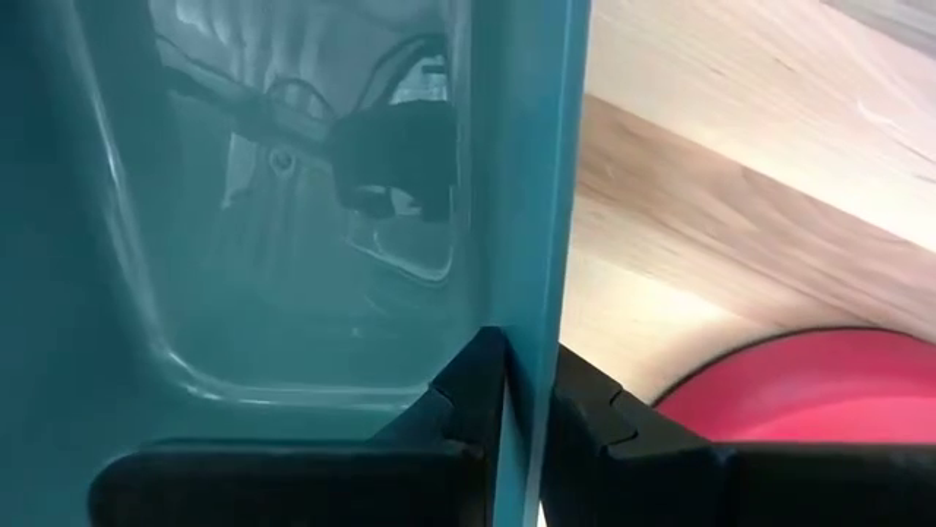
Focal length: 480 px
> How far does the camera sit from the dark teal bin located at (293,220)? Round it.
0.15 meters
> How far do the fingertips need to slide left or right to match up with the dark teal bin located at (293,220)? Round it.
left by 0.07 meters
